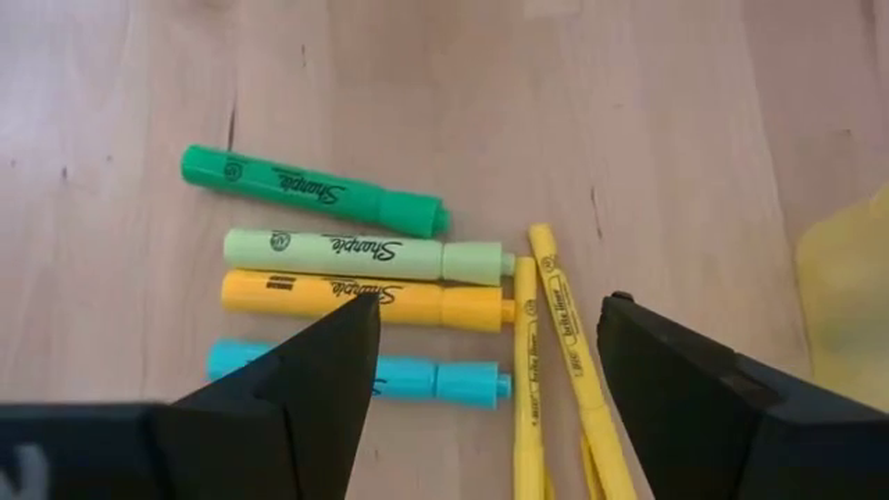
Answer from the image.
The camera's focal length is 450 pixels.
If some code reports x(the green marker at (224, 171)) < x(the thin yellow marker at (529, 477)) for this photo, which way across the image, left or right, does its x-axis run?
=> Right.
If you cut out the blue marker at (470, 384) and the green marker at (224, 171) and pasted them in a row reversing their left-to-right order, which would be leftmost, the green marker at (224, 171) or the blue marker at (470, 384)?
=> The blue marker.
